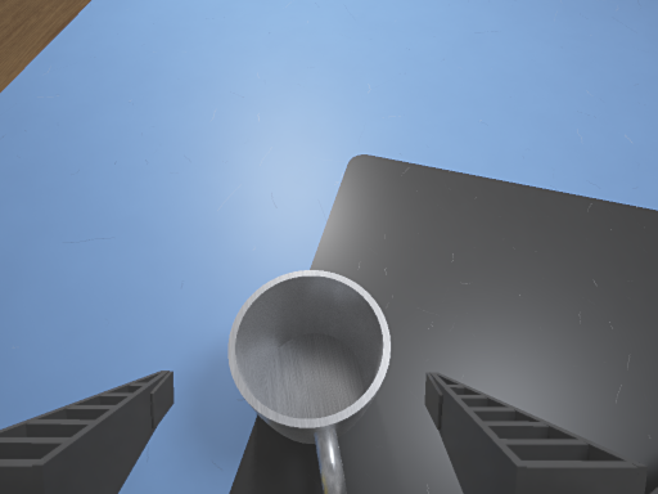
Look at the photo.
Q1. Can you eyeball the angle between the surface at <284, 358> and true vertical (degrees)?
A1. 90 degrees

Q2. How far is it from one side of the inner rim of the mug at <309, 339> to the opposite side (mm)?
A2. 70 millimeters

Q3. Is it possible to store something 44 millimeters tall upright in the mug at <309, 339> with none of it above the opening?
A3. yes

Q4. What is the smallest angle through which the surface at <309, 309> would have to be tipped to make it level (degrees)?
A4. 87 degrees

